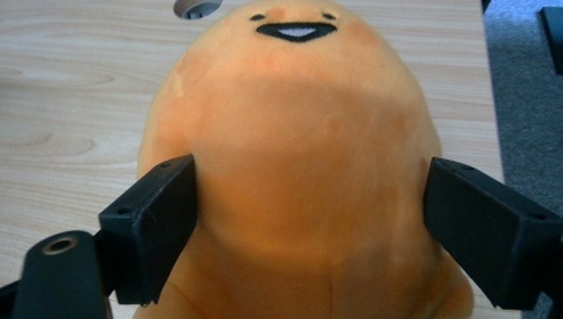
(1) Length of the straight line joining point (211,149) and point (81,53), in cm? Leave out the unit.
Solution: 25.8
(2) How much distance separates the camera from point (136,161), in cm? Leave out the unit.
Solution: 20.4
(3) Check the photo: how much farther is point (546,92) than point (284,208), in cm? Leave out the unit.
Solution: 80.3
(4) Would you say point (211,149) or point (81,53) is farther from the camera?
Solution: point (81,53)
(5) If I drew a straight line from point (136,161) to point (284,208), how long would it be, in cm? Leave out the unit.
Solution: 15.7
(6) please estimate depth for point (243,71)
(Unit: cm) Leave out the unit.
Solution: 9.4
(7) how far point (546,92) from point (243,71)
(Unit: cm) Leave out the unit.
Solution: 116.9
